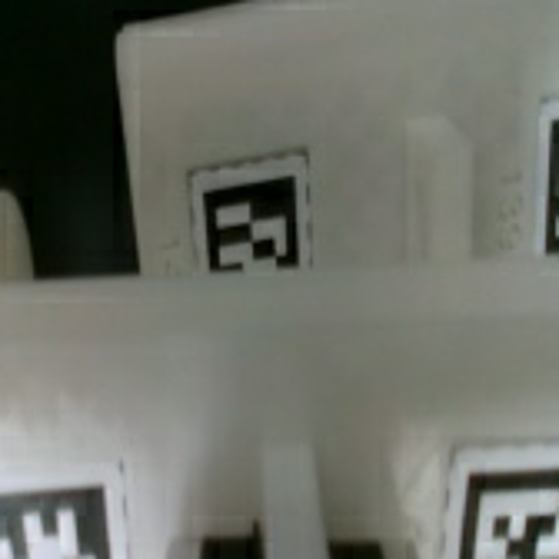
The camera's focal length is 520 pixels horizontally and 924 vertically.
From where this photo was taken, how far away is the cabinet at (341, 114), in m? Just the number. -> 0.113
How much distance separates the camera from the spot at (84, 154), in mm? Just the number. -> 122
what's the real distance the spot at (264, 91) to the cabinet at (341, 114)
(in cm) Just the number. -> 1.6
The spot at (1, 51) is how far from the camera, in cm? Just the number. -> 11.6
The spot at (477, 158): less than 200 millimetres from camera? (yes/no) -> Yes
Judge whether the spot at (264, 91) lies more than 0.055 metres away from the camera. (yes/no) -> Yes
